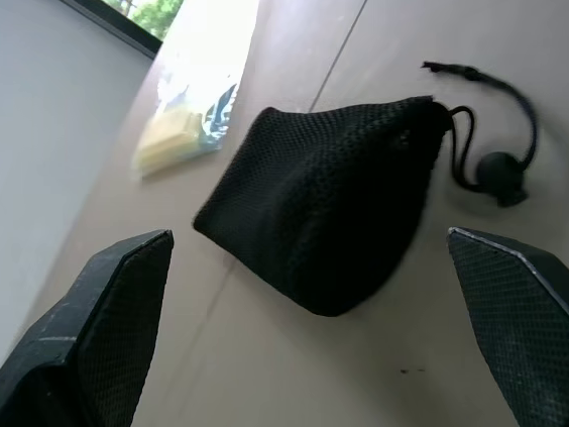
Where along the depth axis is the spot at (x=294, y=294), counting from the camera? I need it in meters. Answer in a sentence. In camera coordinates, the spot at (x=294, y=294) has a depth of 0.150 metres.
What's the range from the camera to the black drawstring pouch at (x=327, y=205)? I need it in meters. Answer in a sentence. The depth of the black drawstring pouch at (x=327, y=205) is 0.143 metres.
What's the camera's distance to the spot at (x=466, y=165)? I need it in meters. Answer in a sentence. Looking through the camera, the spot at (x=466, y=165) is about 0.147 metres away.
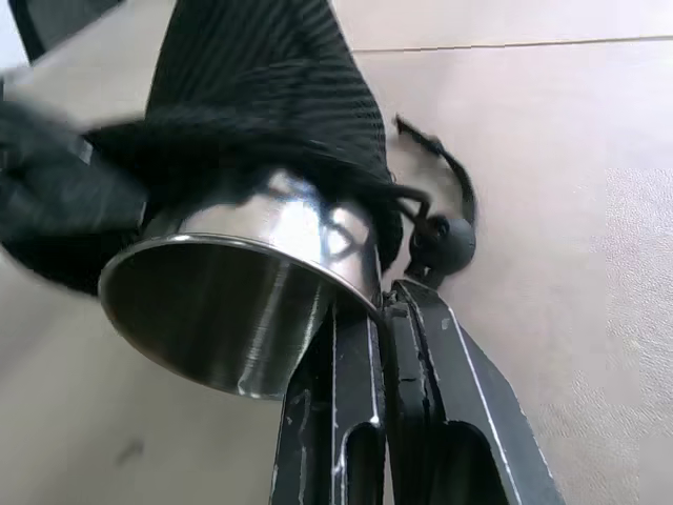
Where along the depth axis is the spot at (x=611, y=280), counting from the camera? I need it in meters. Answer in a sentence. In camera coordinates, the spot at (x=611, y=280) has a depth of 0.122 metres.
What's the range from the camera to the spot at (x=468, y=365)? I need it in meters. Answer in a sentence. The depth of the spot at (x=468, y=365) is 0.064 metres.
What's the camera's distance to the spot at (x=297, y=16)? I need it in meters. Answer in a sentence. Looking through the camera, the spot at (x=297, y=16) is about 0.113 metres away.
